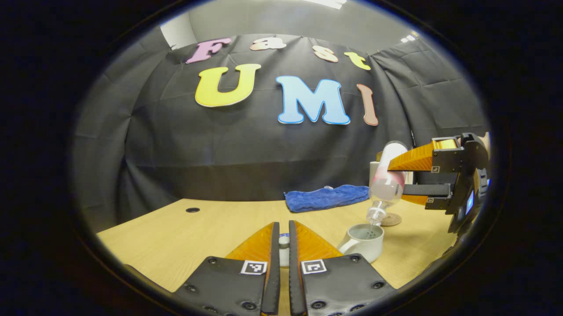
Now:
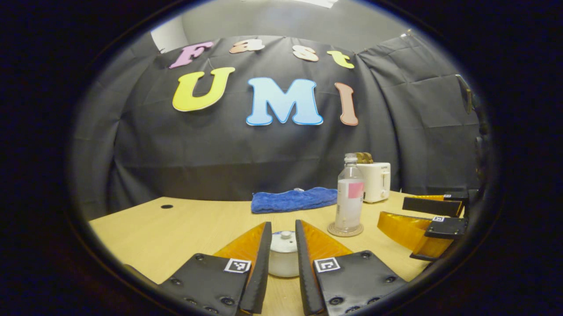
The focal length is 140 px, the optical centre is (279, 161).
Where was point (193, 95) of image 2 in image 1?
[219, 90]
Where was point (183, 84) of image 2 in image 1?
[205, 79]
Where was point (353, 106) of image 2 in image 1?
[373, 107]
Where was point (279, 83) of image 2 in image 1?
[306, 82]
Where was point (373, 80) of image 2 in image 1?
[388, 82]
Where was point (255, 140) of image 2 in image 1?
[287, 138]
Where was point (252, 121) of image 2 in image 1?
[284, 119]
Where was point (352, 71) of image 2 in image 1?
[369, 73]
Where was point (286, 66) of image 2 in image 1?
[309, 66]
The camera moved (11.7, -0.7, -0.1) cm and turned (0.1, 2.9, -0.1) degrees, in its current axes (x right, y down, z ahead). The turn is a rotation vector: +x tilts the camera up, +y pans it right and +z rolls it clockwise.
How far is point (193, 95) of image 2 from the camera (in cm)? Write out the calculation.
Match in image 1: (219, 90)
Lens distortion: too large to triangulate
Depth ≈ 56.4 cm
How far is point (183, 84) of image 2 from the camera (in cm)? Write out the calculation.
Match in image 1: (205, 79)
Lens distortion: too large to triangulate
Depth ≈ 54.0 cm
